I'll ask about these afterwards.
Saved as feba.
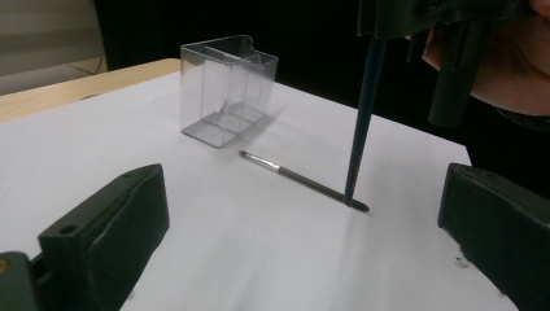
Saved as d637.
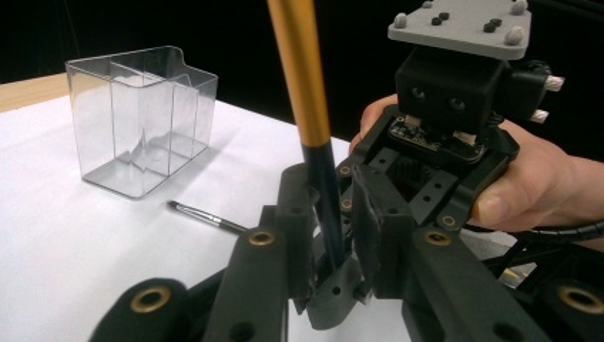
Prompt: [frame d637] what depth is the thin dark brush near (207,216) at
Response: Approximately 264 mm.

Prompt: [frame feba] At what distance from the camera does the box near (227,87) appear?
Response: 284 mm from the camera.

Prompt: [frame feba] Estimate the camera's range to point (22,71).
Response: It's 1184 mm away.

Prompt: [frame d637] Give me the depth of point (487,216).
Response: Estimated at 140 mm.

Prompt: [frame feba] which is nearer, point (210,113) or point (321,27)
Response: It's point (210,113).

